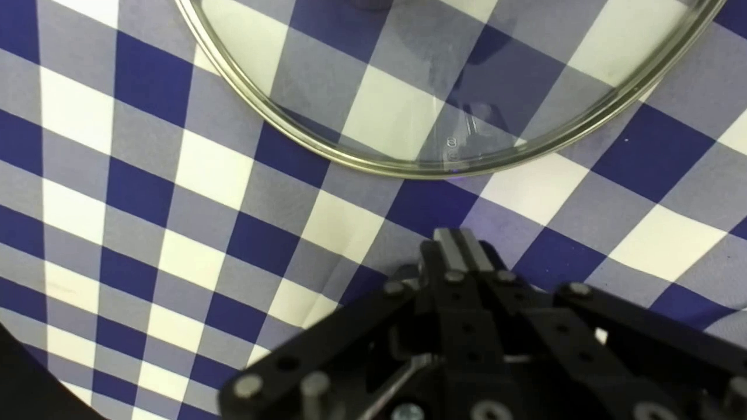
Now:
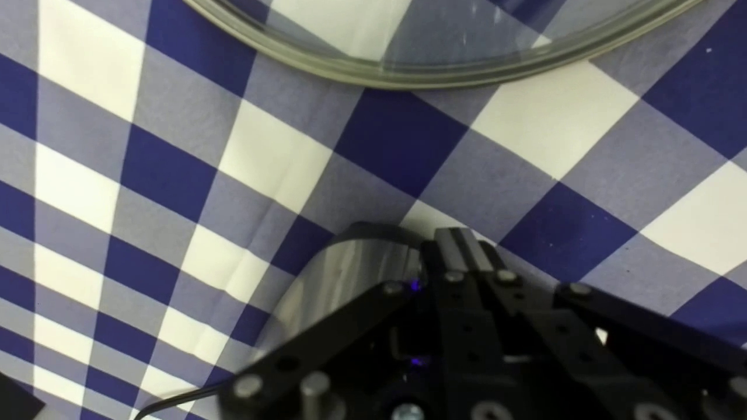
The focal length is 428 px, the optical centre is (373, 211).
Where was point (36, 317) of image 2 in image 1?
[146, 363]
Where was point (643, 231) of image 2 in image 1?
[610, 255]
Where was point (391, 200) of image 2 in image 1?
hidden
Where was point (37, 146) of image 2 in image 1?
[167, 232]
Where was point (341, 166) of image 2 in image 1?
[391, 228]
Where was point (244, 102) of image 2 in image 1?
[321, 191]
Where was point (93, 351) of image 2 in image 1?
[190, 387]
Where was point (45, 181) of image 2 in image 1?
[169, 256]
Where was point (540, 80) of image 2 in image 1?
[523, 164]
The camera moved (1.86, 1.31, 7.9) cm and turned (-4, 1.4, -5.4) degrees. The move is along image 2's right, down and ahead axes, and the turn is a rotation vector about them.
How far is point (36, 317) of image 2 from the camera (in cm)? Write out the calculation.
Same point in image 1: (146, 363)
Lens distortion: small
Without the rotation = (146, 363) rotated by (4, -1.4, 5.4) degrees = (125, 310)
Disparity in x = 125 - 36 = 89 px
Pixels from centre = 125 - 373 = -248 px
Depth = (focal length * move right - pixels from centre * move ahead) / disparity = (428 * 1.86 - (-248) * 7.9) / 89 = (796.08 - (-1959.2)) / 89 = 2755.28 / 89 = 31.0 cm
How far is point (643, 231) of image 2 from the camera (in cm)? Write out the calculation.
Same point in image 1: (610, 255)
Lens distortion: small
Without the rotation = (610, 255) rotated by (4, -1.4, 5.4) degrees = (591, 246)
Disparity in x = 591 - 643 = -52 px
Pixels from centre = 591 - 373 = 218 px
Depth = (focal length * move right - pixels from centre * move ahead) / disparity = (428 * 1.86 - 218 * 7.9) / (-52) = (796.08 - 1722.2) / (-52) = -926.12 / (-52) = 17.8 cm
